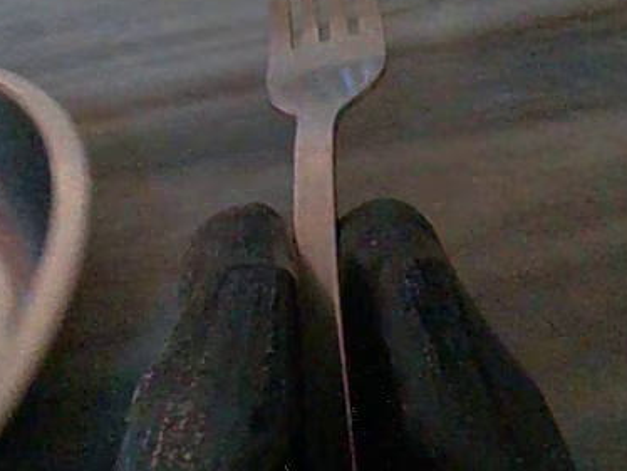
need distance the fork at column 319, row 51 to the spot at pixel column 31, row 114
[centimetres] approx. 6.4 centimeters
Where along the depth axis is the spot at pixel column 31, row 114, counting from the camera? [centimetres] approx. 12.2 centimeters
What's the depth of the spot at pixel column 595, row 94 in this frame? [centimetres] approx. 15.7 centimeters
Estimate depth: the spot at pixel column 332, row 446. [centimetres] approx. 7.8 centimeters
